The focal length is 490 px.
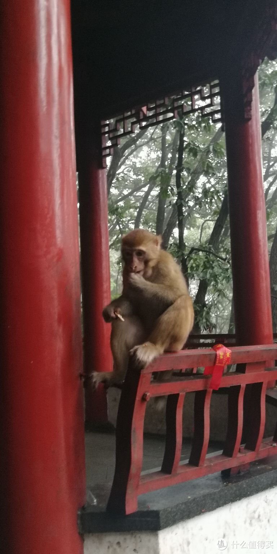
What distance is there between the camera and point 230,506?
8.82 feet

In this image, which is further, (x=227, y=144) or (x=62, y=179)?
(x=227, y=144)

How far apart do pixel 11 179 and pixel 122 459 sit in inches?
55.8

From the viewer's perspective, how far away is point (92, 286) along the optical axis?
17.9 feet

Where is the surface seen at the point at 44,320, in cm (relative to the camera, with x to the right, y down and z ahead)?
(-45, 21, 236)

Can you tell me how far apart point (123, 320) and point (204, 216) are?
621 inches

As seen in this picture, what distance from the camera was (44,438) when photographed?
90.8 inches

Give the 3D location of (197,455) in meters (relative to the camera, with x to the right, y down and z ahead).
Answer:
(0.31, 0.95, 2.63)

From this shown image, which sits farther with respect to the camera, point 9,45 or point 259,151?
point 259,151

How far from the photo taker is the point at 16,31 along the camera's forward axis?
2.36 m

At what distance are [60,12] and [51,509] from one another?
95.5 inches

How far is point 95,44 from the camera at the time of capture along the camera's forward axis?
4805mm

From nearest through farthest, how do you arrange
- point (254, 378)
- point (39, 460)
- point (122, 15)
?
point (39, 460), point (254, 378), point (122, 15)

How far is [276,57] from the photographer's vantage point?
4.78 m

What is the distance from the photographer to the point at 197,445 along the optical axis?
2652mm

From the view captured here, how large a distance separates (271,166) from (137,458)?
54.1 ft

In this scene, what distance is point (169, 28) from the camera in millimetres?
4496

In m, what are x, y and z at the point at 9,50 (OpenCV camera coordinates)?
(-0.62, -1.08, 2.36)

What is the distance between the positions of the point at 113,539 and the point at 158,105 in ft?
13.8

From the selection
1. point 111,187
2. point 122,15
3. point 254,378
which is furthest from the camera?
point 111,187

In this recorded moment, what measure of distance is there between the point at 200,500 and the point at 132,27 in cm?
400

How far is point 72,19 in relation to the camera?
4.38 m

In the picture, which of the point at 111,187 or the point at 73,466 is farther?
the point at 111,187
